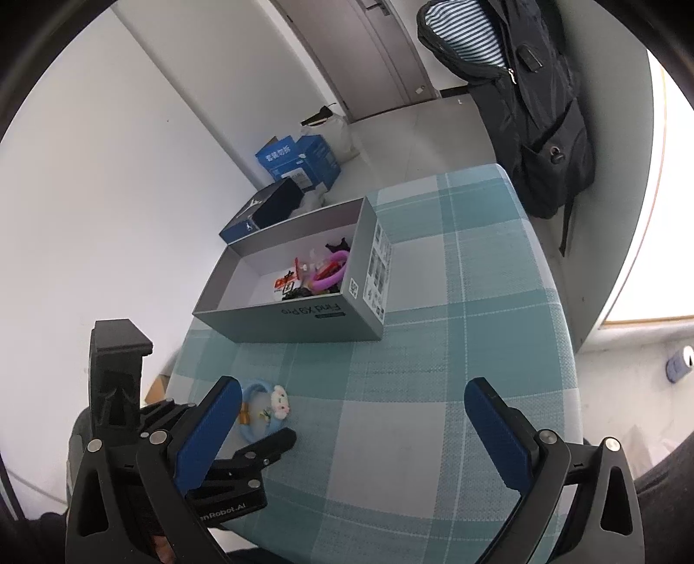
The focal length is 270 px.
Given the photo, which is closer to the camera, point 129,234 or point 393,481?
point 393,481

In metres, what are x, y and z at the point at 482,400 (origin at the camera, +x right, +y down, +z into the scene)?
(0.047, 0.037, 0.086)

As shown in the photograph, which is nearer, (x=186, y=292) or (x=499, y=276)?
(x=499, y=276)

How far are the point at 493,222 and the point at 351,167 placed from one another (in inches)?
55.83

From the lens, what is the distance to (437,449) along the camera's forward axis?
0.136m

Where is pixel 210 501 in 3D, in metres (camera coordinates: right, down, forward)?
(-0.074, 0.103, 0.093)

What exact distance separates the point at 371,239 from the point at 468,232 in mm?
88

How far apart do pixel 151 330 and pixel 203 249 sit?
417 millimetres

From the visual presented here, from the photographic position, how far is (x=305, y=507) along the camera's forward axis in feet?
0.480

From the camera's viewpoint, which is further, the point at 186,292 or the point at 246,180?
the point at 246,180

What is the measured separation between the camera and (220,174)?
107.4 cm

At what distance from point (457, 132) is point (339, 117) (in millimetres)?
695

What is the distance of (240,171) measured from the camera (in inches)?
46.15

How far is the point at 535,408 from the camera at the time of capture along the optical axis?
0.119 m

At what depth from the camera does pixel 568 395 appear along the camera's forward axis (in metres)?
0.111

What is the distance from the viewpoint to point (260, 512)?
154 millimetres

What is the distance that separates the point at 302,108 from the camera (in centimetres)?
161.1

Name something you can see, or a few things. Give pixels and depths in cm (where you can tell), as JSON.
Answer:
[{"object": "dark backpack", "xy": [529, 109], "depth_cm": 23.1}, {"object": "bracelet", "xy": [256, 432]}, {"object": "dark blue box", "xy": [265, 208], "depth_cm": 99.6}]
